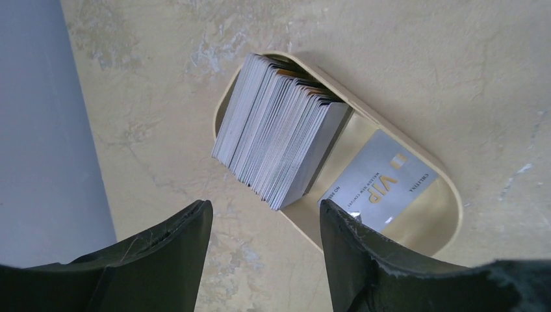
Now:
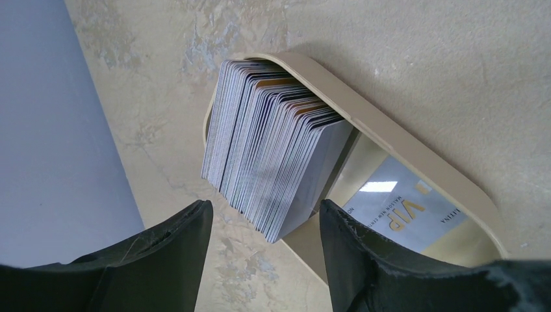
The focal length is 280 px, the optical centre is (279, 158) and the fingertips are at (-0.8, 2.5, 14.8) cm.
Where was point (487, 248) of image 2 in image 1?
[443, 209]
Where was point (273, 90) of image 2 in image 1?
[288, 77]
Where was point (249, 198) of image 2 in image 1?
[259, 167]
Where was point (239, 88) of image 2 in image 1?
[261, 73]
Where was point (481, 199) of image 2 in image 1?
[442, 167]
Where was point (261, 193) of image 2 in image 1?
[273, 160]
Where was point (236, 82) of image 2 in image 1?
[259, 70]
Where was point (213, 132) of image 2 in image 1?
[230, 113]
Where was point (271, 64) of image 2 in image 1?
[281, 61]
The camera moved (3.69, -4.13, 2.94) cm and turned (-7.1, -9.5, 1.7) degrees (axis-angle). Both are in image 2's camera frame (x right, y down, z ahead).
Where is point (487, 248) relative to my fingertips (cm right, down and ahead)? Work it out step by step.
In image 1: (443, 209)
Lens distortion: small
Corrected for the turn = (443, 209) rotated by (7.1, 9.5, -1.7) degrees = (511, 172)
Shift in y = 172 - 248 = -76 px
Pixels from centre = 172 - 158 = 14 px
Depth = (focal length × move down - pixels from centre × move ahead) / shift = (280 × (-4.13) - 14 × 2.94) / (-76) = (-1156.4 - 41.16) / (-76) = -1197.56 / (-76) = 15.8 cm
Right of the camera ≈ 11.9 cm
Down from the camera ≈ 5.1 cm
Offset = (right, down, depth) - fingertips = (11.9, 5.1, 15.8) - (-0.8, 2.5, 14.8) = (12.7, 2.6, 1.0) cm
Between the fingers? no
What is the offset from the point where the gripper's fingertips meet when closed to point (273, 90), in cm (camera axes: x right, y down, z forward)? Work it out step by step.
In image 1: (288, 77)
Lens distortion: small
Corrected for the turn = (288, 77) rotated by (7.1, 9.5, -1.7) degrees = (334, 35)
Shift in x = 334 - 273 = 61 px
Pixels from centre = 334 - 279 = 55 px
Depth = (focal length × move right - pixels from centre × move ahead) / shift = (280 × 3.69 - 55 × 2.94) / 61 = (1033.2 - 161.7) / 61 = 871.5 / 61 = 14.3 cm
Right of the camera = (x - centre x) × depth / focal length = (273 - 279) × 14.3 / 280 = -0.3 cm
Down from the camera = (y - centre y) × depth / focal length = (90 - 158) × 14.3 / 280 = -3.5 cm
Offset = (right, down, depth) - fingertips = (-0.3, -3.5, 14.3) - (-0.8, 2.5, 14.8) = (0.5, -6.0, -0.5) cm
Between the fingers? no
